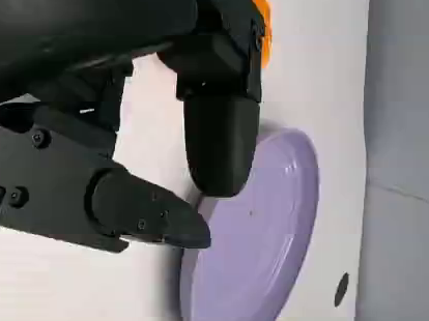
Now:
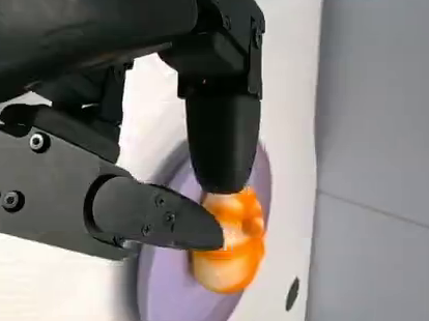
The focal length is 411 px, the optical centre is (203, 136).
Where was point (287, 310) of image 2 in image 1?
[336, 305]
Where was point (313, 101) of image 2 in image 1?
[361, 89]
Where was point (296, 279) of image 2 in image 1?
[346, 274]
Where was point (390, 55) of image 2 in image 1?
out of view
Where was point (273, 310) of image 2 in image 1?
[321, 306]
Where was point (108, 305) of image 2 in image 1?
[150, 311]
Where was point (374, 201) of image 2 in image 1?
out of view
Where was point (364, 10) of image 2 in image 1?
out of view
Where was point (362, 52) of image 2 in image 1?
[415, 33]
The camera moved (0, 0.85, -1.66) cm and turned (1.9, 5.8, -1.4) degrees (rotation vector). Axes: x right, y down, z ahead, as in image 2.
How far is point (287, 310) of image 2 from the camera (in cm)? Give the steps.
Same point in image 1: (336, 305)
Lens distortion: small
Corrected for the turn = (336, 305) rotated by (-1.9, -5.8, 1.4) degrees = (289, 319)
Disparity in y = 319 − 310 = 9 px, too small to triangulate
Depth ≈ 63.1 cm
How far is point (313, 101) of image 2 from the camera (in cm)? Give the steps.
Same point in image 1: (361, 89)
Lens distortion: small
Corrected for the turn = (361, 89) rotated by (-1.9, -5.8, 1.4) degrees = (315, 107)
Disparity in y = 107 − 101 = 6 px, too small to triangulate
Depth ≈ 54.6 cm
